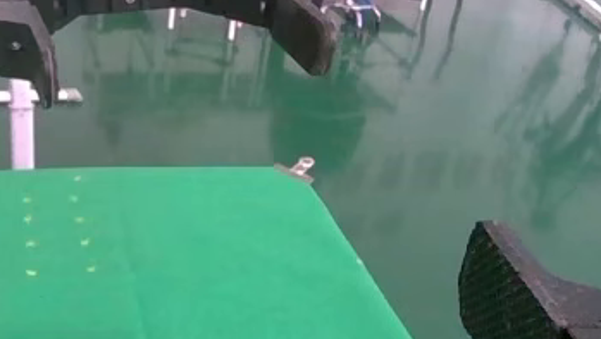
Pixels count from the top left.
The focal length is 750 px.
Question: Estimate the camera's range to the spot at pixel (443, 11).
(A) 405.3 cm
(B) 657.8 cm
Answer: (A) 405.3 cm

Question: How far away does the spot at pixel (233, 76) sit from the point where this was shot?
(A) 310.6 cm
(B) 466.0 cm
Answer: (A) 310.6 cm

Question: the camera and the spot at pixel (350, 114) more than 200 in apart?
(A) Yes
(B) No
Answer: (B) No

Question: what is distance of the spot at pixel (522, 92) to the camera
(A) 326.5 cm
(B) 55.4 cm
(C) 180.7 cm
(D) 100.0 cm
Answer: (A) 326.5 cm

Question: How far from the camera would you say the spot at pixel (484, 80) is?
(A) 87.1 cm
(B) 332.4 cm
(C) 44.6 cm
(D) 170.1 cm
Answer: (B) 332.4 cm

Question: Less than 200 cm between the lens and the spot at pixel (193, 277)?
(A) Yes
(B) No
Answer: (A) Yes

